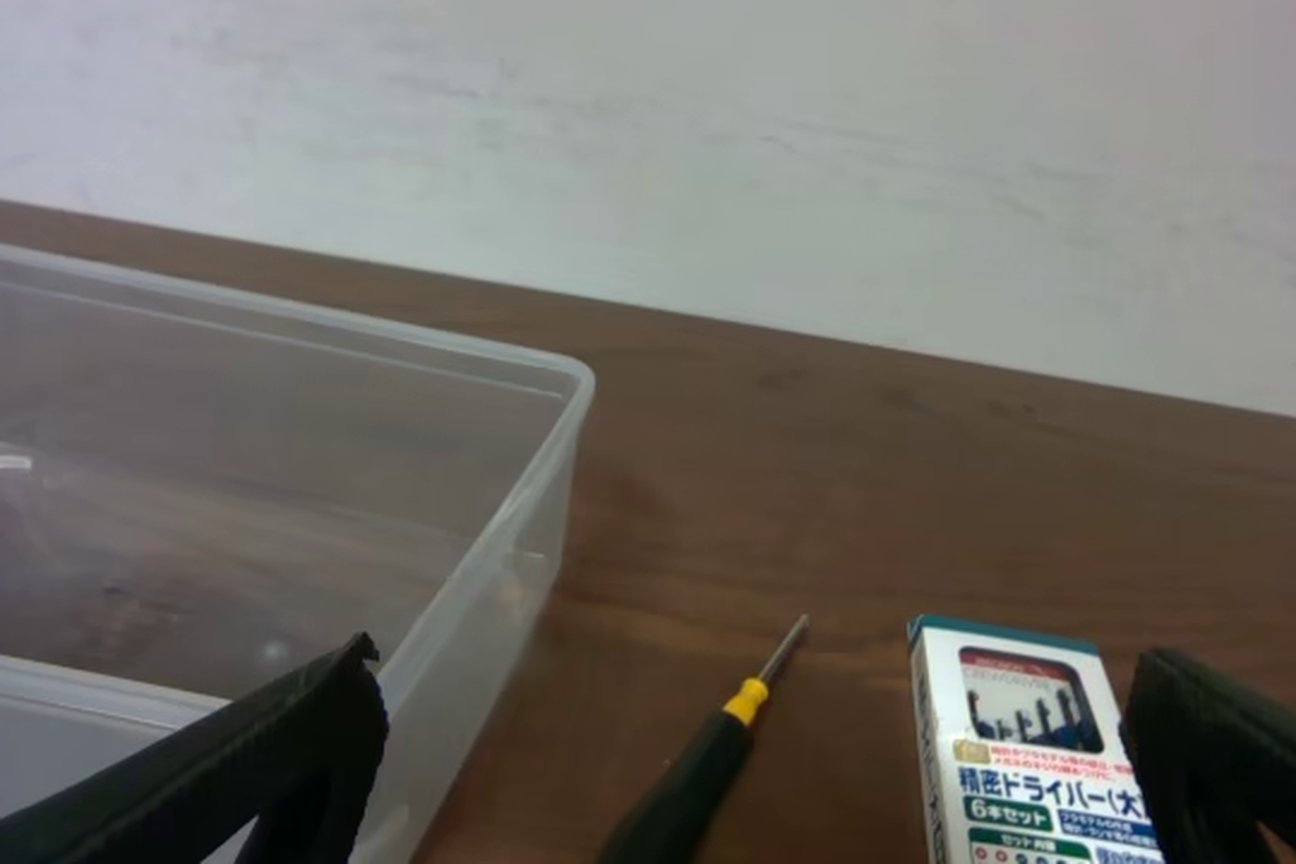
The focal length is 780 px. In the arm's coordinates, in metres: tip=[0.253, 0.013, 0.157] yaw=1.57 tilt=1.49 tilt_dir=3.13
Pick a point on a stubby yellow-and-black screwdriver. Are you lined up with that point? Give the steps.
Stubby yellow-and-black screwdriver: pixel (709, 766)
Spot straight below the gripper: below the picture
Gap right in the picture: about 0.005 m
Gap up in the picture: about 0.113 m
Picture right, in the arm's axes = (cos(yaw), sin(yaw)) = (cos(1.57), sin(1.57)) = (0.001, 1.000)
Picture up, in the arm's axes = (-sin(yaw), cos(yaw)) = (-1.000, 0.001)
Move = gap right * picture right + gap up * picture up = 0.005 * (0.001, 1.000) + 0.113 * (-1.000, 0.001) = (-0.113, 0.005) m
New position = tip + move = (0.253, 0.013) + (-0.113, 0.005) = (0.140, 0.018) m
Length of the move = sqrt((-0.113)^2 + 0.005^2) = 0.113 m
Lined up (within 0.02 m)? 0.113 >= 0.02, so no
